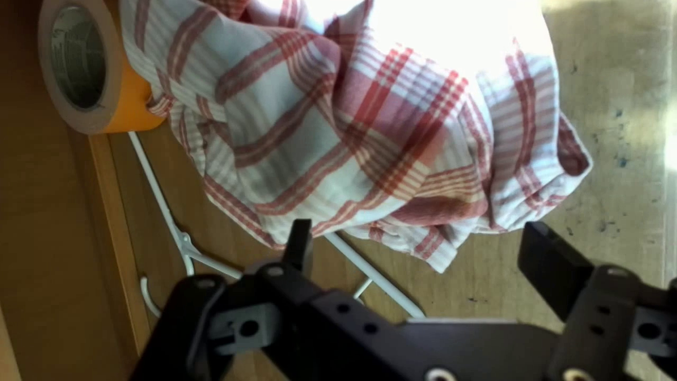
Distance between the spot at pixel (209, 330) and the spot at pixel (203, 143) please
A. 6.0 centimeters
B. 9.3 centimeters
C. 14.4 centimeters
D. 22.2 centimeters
D
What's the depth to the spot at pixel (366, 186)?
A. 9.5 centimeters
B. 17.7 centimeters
B
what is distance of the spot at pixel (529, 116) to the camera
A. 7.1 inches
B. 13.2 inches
A
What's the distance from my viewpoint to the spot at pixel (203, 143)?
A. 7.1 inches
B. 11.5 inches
B
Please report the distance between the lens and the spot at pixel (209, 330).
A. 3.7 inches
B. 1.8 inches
A
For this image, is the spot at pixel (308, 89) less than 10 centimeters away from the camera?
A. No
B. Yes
A
